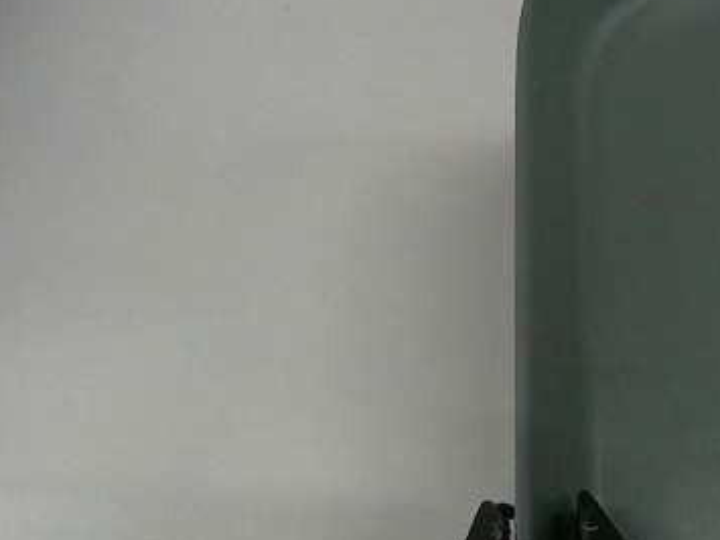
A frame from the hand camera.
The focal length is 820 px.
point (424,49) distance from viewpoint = 244 millimeters
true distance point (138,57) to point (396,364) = 148 millimeters
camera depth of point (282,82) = 253 millimeters
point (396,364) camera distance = 188 millimeters
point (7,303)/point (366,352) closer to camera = Point (366,352)
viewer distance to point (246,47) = 267 millimeters
